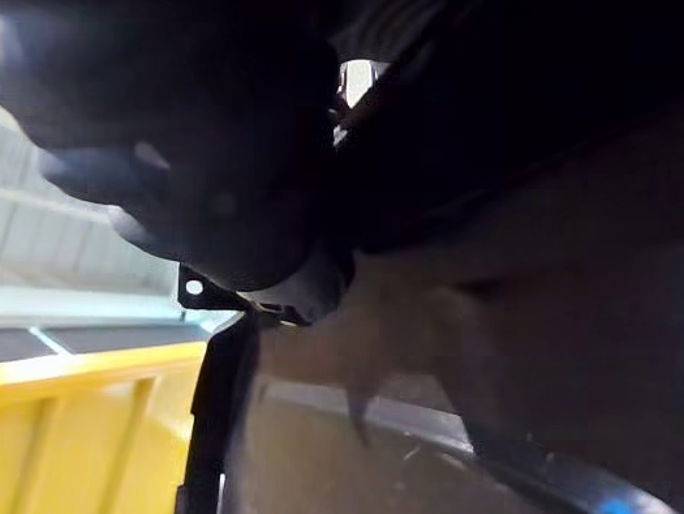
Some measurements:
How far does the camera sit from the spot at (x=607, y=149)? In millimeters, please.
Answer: Approximately 82 millimeters
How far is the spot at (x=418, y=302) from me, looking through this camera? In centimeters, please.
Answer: Approximately 9.1 centimeters
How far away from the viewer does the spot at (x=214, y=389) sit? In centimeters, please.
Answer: Approximately 18.4 centimeters
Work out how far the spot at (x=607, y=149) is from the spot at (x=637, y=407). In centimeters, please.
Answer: Approximately 5.0 centimeters
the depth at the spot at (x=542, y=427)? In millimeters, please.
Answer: Approximately 71 millimeters
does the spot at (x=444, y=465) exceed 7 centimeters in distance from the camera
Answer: Yep
